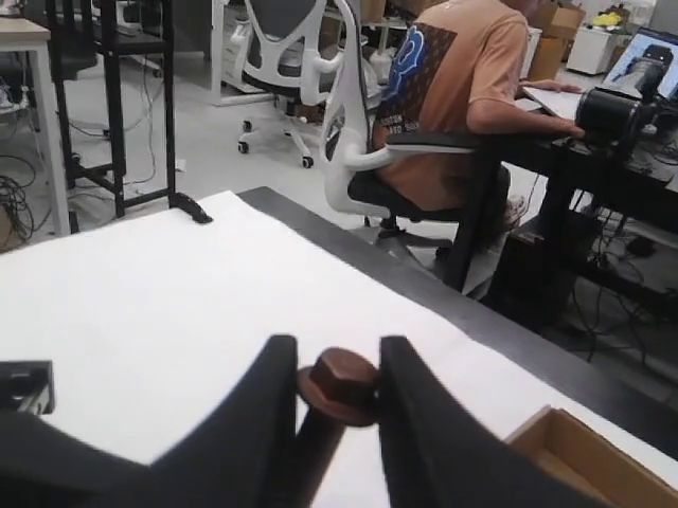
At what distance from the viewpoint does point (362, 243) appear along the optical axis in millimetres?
716

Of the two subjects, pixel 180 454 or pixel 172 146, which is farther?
pixel 172 146

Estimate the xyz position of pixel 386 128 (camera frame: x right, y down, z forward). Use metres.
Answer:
(0.142, -0.323, 1.629)

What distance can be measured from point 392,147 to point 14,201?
136.5cm

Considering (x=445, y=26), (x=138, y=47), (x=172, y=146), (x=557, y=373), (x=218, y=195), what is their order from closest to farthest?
(x=557, y=373), (x=218, y=195), (x=445, y=26), (x=138, y=47), (x=172, y=146)

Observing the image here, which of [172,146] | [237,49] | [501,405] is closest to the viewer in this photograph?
[501,405]

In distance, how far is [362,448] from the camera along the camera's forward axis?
0.417 meters

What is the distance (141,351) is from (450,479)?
46.2 centimetres

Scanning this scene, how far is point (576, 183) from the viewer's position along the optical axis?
4.136 feet

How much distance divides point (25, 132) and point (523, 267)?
257.2cm

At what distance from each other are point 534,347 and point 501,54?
96.7 centimetres

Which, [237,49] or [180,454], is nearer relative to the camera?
[180,454]

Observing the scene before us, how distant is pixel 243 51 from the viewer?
291.5 cm

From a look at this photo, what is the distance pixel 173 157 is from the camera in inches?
90.63

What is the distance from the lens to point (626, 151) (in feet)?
3.888

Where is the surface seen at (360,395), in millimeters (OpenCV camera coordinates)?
(4, 35, 111)

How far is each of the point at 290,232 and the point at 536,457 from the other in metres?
0.408

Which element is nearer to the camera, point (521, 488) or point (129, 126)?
point (521, 488)

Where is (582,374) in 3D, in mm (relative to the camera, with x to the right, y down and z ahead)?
(249, 148, 540)

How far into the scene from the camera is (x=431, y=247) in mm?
2110

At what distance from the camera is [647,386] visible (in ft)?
5.535

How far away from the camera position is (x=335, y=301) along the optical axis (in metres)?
0.586

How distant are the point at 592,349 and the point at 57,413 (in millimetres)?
1809
